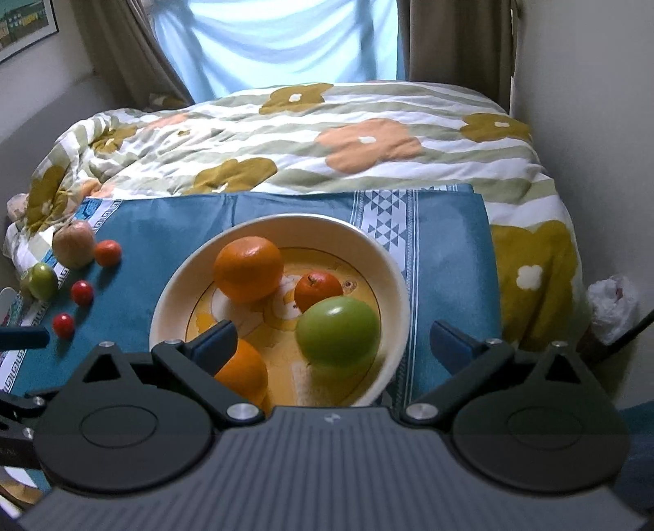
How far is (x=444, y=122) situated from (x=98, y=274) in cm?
91.8

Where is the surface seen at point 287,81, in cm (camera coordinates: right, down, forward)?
(-22.4, -88.4, 140.9)

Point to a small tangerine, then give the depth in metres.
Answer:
[318,289], 0.217 metres

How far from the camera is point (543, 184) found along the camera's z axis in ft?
1.774

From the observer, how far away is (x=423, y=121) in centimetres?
82.6

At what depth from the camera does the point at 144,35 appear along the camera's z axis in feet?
3.658

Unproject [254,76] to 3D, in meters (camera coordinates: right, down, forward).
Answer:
(-0.406, -0.931, 1.401)

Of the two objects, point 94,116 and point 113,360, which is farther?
point 94,116

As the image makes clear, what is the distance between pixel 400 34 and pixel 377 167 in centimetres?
87.9

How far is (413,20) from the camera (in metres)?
0.963

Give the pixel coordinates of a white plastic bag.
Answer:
[613,306]

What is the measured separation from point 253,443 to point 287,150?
2.666ft

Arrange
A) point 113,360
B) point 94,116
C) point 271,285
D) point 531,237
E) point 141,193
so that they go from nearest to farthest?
point 113,360
point 271,285
point 531,237
point 141,193
point 94,116

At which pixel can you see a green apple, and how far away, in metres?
[339,331], 0.156 metres

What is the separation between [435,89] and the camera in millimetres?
984

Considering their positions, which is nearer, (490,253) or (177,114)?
(490,253)

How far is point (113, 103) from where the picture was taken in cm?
130.6

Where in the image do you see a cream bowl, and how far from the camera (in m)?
(383,275), 0.228 m

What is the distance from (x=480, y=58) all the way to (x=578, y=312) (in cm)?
113.8

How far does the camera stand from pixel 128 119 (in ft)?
3.975

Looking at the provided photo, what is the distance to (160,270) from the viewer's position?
0.300 metres
